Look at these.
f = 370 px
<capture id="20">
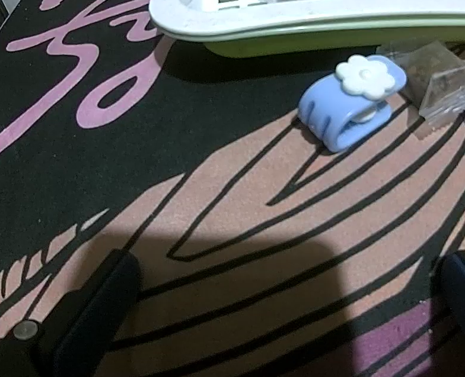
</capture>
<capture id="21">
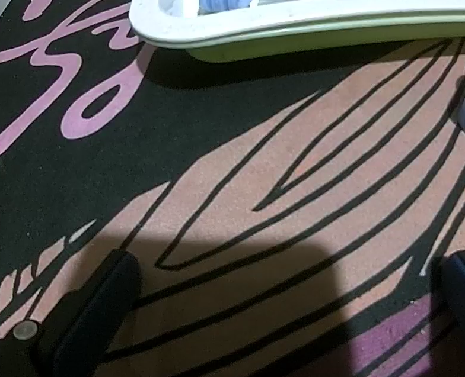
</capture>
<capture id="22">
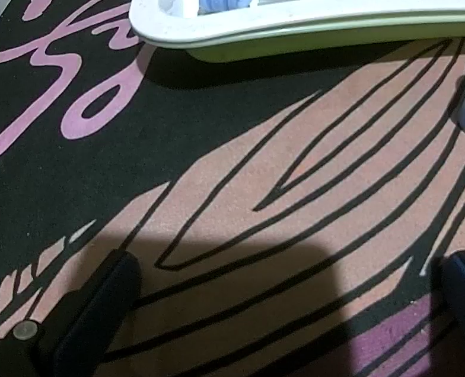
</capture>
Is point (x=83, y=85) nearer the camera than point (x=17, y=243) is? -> No
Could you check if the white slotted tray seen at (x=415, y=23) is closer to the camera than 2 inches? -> No
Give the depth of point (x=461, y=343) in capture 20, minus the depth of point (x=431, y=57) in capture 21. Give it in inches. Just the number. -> -2.5
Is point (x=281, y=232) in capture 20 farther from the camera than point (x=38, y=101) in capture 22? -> No
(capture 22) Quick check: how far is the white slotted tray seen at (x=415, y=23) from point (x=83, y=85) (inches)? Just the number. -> 6.6
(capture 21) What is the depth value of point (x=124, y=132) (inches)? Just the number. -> 6.1
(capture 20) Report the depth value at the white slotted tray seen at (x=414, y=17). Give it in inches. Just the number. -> 4.9
